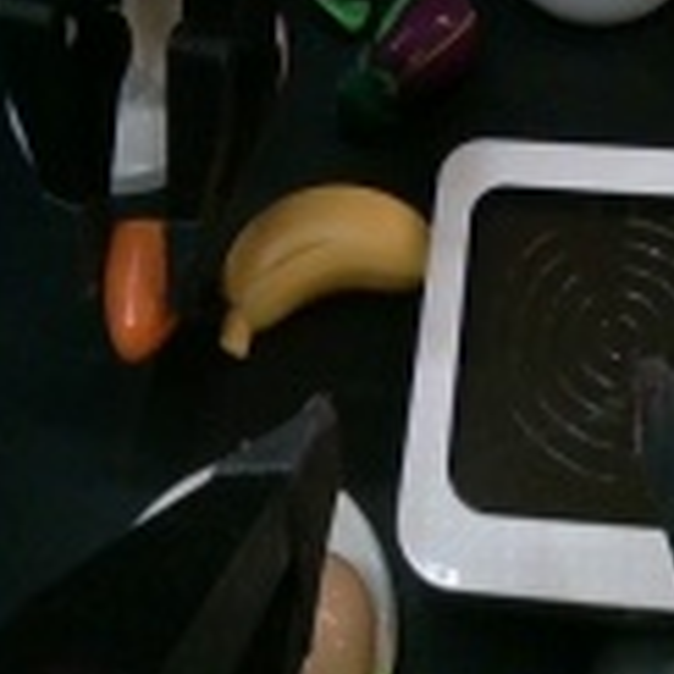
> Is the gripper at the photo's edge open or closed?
It looks open, with a wide gap between its fingers.
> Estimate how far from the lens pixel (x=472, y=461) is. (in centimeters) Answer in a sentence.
The photo places pixel (x=472, y=461) at a depth of 28.0 cm.
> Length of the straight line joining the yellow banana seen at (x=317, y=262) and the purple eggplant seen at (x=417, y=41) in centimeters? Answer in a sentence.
The purple eggplant seen at (x=417, y=41) lies at a distance from the yellow banana seen at (x=317, y=262) of about 11.0 cm.
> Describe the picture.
A toy banana lies on a dark surface beside a white-rimmed square object with a dark center marked by rings, with an orange carrot-like item, a purple eggplant and dark gripper parts also in view.
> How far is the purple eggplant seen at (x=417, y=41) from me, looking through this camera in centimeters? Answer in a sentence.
From the lens, the purple eggplant seen at (x=417, y=41) is about 40.9 cm away.
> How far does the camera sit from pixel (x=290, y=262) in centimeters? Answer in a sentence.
The distance between the lens and pixel (x=290, y=262) is 35.2 cm.
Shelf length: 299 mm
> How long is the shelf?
299 mm
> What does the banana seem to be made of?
It seems to be made of plastic, like a toy.
